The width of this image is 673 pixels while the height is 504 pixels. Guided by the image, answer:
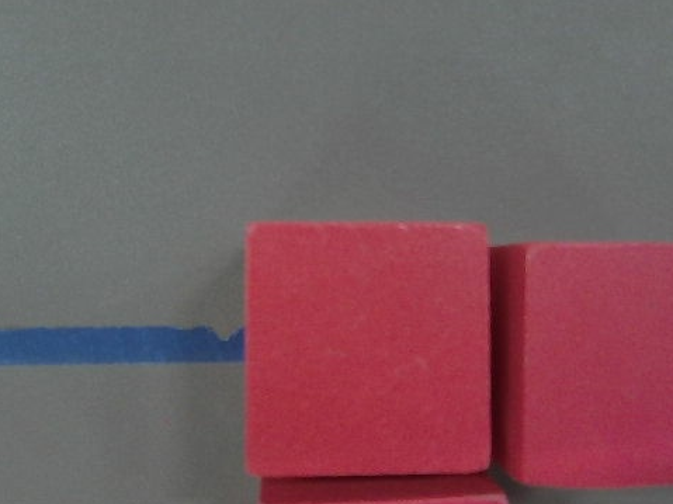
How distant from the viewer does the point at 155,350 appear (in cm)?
17.5

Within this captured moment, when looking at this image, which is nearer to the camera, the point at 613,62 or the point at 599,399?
the point at 599,399

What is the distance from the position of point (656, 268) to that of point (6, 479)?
0.547ft

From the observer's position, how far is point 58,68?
0.18 m

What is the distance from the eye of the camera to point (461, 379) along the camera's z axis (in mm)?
129

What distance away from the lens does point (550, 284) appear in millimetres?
130

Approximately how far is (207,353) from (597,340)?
9.9 cm

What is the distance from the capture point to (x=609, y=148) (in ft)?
0.61

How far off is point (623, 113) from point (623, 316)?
0.08 m

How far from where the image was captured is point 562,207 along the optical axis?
18.4cm

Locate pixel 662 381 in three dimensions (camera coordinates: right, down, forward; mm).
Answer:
(65, 26, 131)

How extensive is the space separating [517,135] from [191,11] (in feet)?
0.32

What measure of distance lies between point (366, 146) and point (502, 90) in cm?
4.2

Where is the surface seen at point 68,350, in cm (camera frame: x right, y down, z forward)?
(-7.2, 2.6, 17.3)

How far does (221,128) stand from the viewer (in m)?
0.18

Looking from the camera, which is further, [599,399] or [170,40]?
[170,40]

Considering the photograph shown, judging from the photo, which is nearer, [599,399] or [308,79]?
[599,399]

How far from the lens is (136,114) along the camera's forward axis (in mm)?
177

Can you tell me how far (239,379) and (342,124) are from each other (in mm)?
76

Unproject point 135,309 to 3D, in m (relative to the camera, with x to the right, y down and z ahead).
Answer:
(-0.054, 0.016, 0.175)

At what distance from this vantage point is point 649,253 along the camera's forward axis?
0.13m
